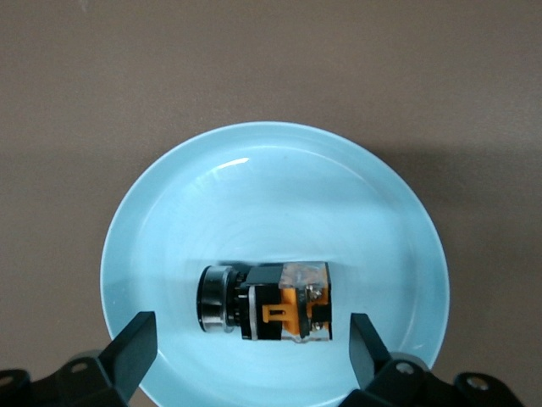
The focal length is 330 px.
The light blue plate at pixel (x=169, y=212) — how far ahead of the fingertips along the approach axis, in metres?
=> Around 0.023 metres.
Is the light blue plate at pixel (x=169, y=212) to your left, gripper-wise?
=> Yes.
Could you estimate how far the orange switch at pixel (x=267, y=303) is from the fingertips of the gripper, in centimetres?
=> Around 2.0 centimetres.
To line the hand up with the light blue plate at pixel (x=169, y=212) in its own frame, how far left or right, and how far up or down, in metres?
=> Left 0.047 metres, up 0.058 metres.
